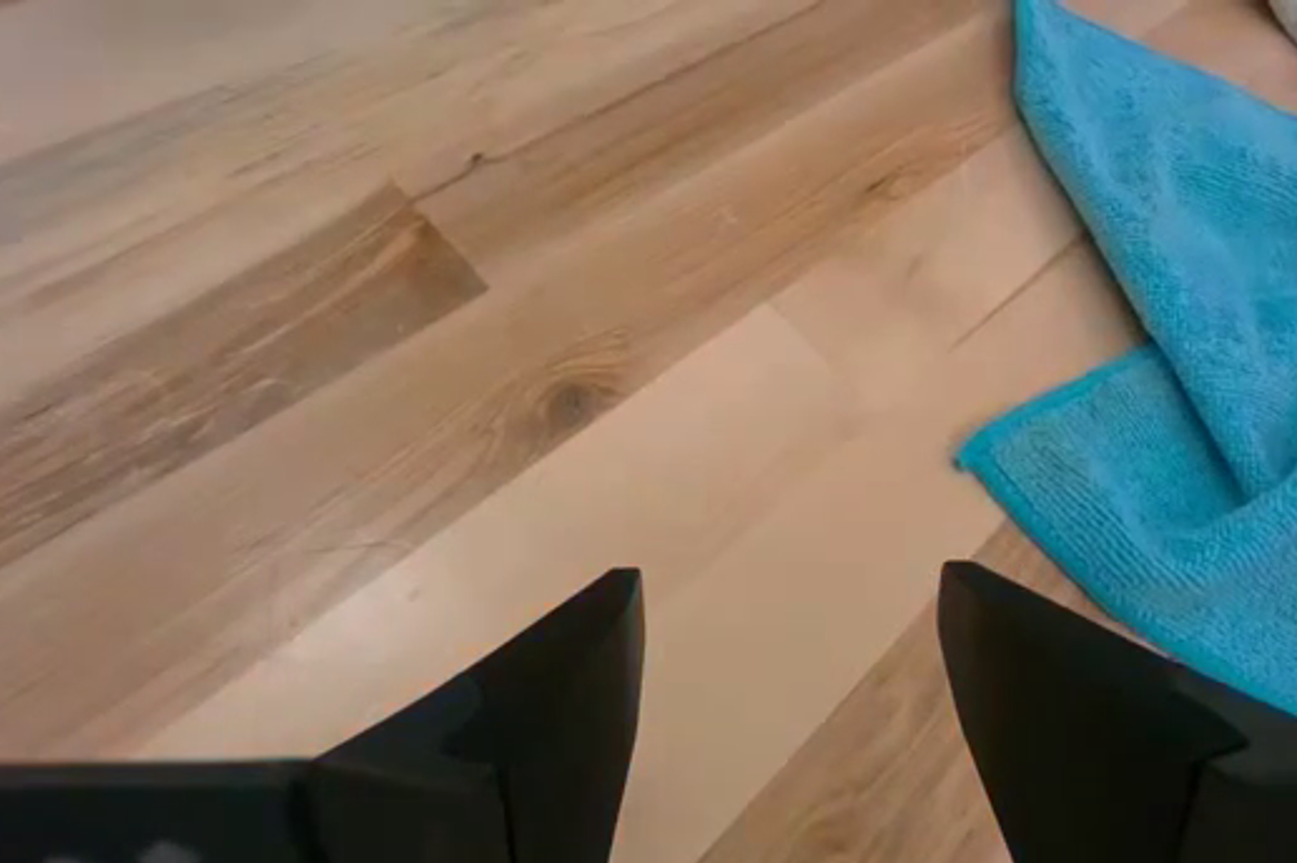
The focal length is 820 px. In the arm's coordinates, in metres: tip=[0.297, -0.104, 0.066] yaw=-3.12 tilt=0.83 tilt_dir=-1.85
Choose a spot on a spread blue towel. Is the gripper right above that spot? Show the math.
Spread blue towel: at (1260, 452)
Where the gripper would land: (653, 689)
Error right in the image ~ 0.171 m
Error up in the image ~ 0.069 m
Image right, in the arm's axes = (cos(yaw), sin(yaw)) = (cos(-3.12), sin(-3.12)) = (-1.000, -0.022)
Image up, in the arm's axes = (-sin(yaw), cos(yaw)) = (0.022, -1.000)
Move = error right * image right + error up * image up = 0.171 * (-1.000, -0.022) + 0.069 * (0.022, -1.000) = (-0.169, -0.073) m
New position = tip + move = (0.297, -0.104) + (-0.169, -0.073) = (0.128, -0.177) m
Distance to move = sqrt((-0.169)**2 + (-0.073)**2) = 0.184 m
Lined up (within 0.02 m)? 0.184 >= 0.02, so no
